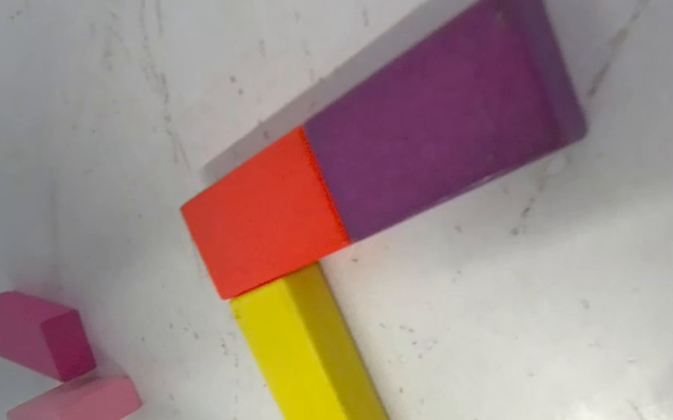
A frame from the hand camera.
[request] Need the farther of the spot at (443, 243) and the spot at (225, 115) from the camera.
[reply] Of the spot at (443, 243) and the spot at (225, 115), the one sitting further away is the spot at (225, 115).
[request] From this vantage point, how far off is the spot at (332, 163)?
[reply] The camera is separated from the spot at (332, 163) by 136 mm.
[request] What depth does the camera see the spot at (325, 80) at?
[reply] The spot at (325, 80) sits 150 mm from the camera.
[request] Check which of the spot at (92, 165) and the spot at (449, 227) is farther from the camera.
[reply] As for the spot at (92, 165) and the spot at (449, 227), the farther away is the spot at (92, 165).
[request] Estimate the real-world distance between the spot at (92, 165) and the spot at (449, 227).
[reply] The vector from the spot at (92, 165) to the spot at (449, 227) has a length of 153 mm.
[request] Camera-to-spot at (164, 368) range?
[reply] From where the picture was taken, the spot at (164, 368) is about 246 mm away.
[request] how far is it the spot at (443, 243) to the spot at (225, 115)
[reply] The vector from the spot at (443, 243) to the spot at (225, 115) has a length of 78 mm.
